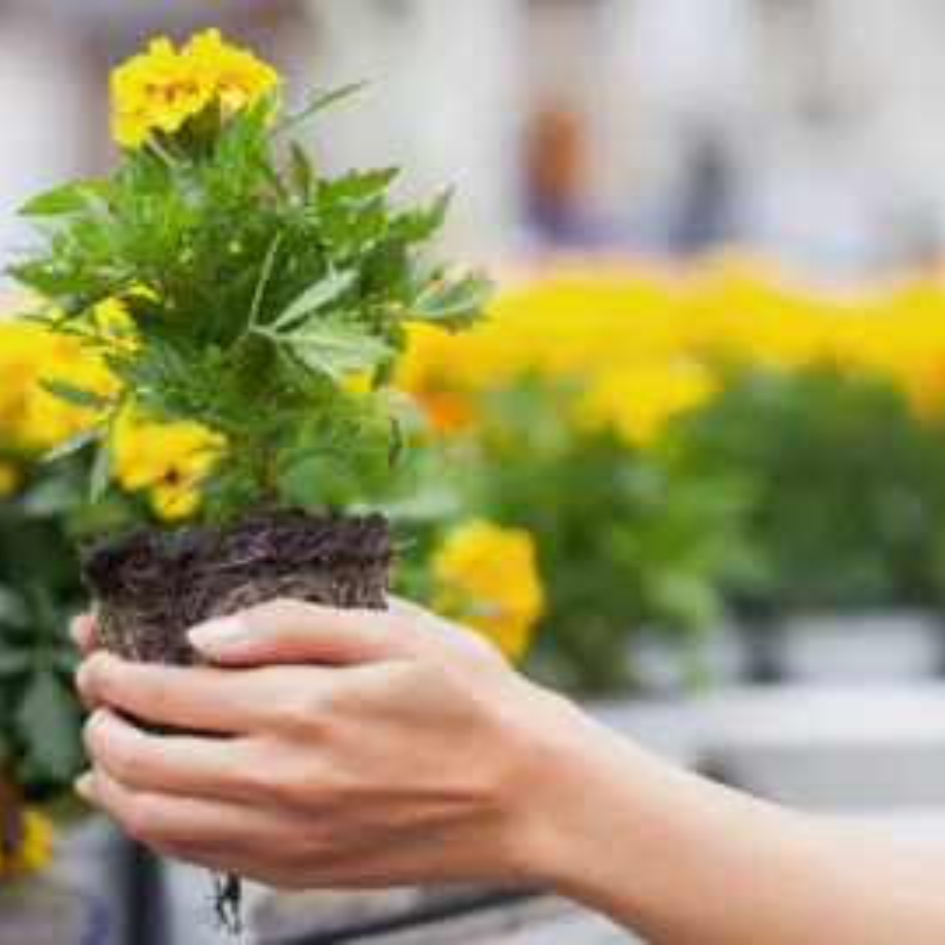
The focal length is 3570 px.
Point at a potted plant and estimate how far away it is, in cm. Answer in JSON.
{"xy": [236, 341], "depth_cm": 114.3}
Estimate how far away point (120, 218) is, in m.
1.134
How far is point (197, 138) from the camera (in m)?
1.149
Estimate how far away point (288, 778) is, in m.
1.045
